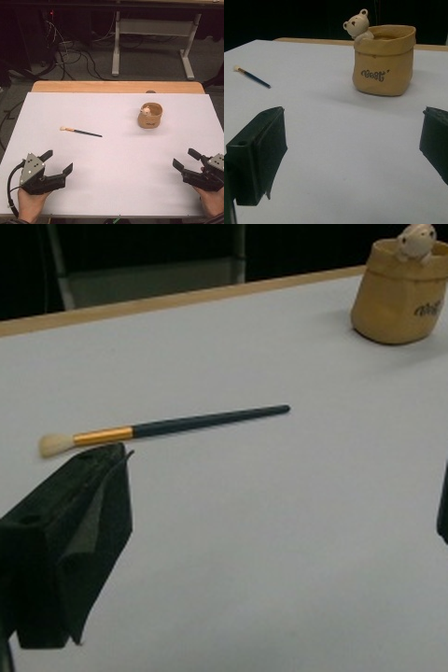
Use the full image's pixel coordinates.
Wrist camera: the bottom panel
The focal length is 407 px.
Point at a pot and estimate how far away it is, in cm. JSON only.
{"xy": [402, 297], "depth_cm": 35.6}
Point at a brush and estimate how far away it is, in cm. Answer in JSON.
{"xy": [167, 426], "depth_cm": 26.7}
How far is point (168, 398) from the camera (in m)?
0.30
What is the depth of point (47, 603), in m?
0.07
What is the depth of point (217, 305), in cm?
46.1
